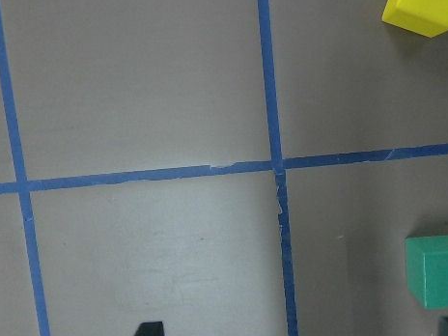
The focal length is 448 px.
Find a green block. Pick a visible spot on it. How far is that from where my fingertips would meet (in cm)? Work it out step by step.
Where the fingertips would meet: at (298, 329), depth ≈ 16.0 cm
Green block: at (445, 271), depth ≈ 37.1 cm
Ahead = object depth - fingertip depth = 37.1 - 16.0 = 21.1 cm
Right of the fingertips ≈ 13.9 cm
Down from the fingertips ≈ 2.7 cm
Total distance = sqrt(ahead^2 + right^2 + down^2) = sqrt(21.1^2 + 13.9^2 + 2.7^2) = 25.4 cm
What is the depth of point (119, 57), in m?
0.401
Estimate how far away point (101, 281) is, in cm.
42.7
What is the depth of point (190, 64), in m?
0.402
